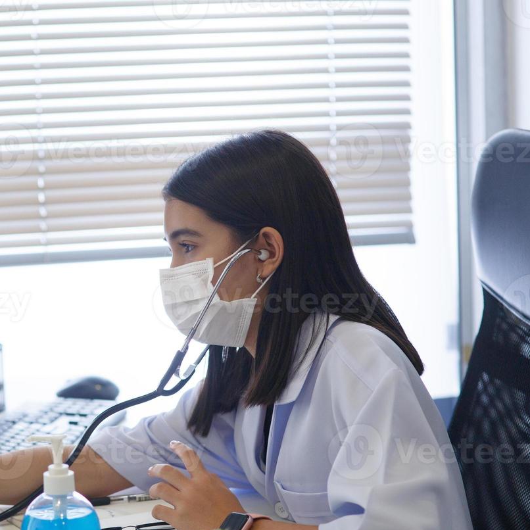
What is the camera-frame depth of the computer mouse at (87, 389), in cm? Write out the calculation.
Opposite edges: (58, 390), (119, 393)
Actual size across the line of sight ≈ 8.6 cm
Size in the image = √((119 − 58)² + (393 − 390)²) = 61 px
Focal length ≈ 2230 px
Distance = focal length × actual size / size in the image = 2230 × 8.6 / 61 = 314.4 cm
